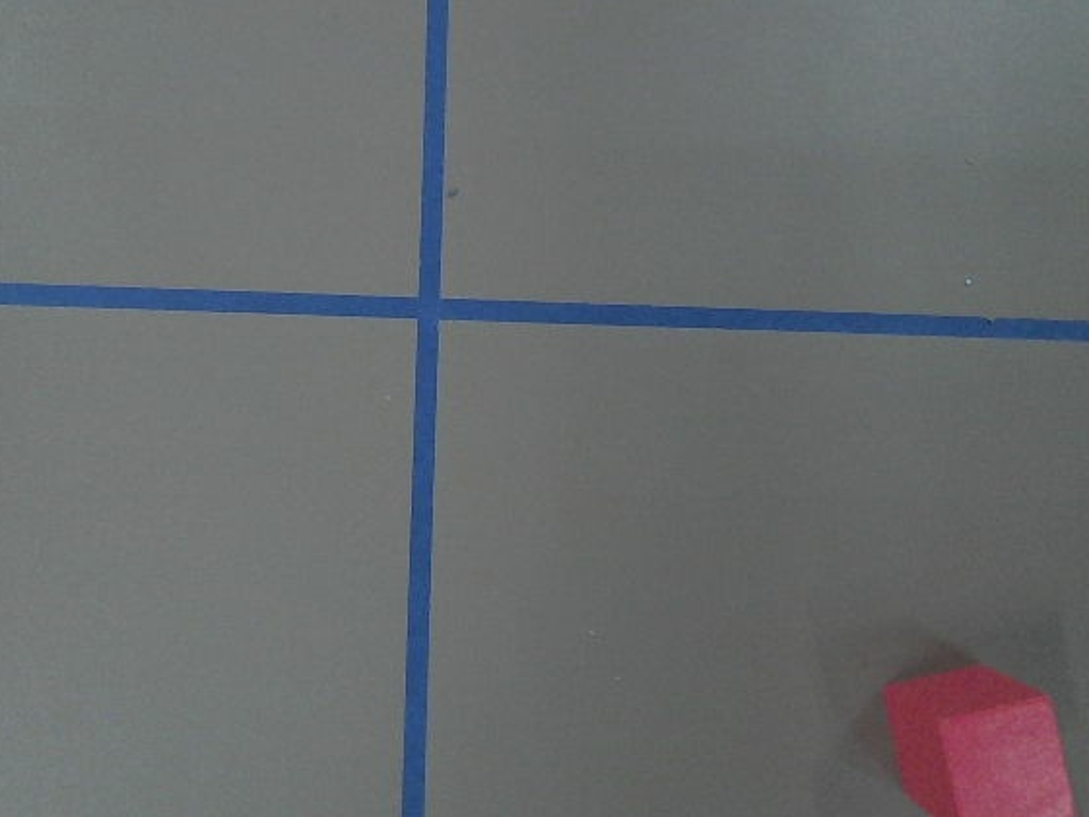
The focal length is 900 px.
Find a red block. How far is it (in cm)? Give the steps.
Location: (979, 748)
Opposite edges: (900, 766), (1058, 733)
Size in pixels = sqrt((1058 - 900)**2 + (766 - 733)**2) = 161 px
True size ~ 6.5 cm
Distance = focal length * true size / size in pixels = 900 * 6.5 / 161 = 36.3 cm
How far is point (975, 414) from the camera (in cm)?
41.6
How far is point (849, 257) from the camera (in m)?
0.416
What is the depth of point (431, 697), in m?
0.402
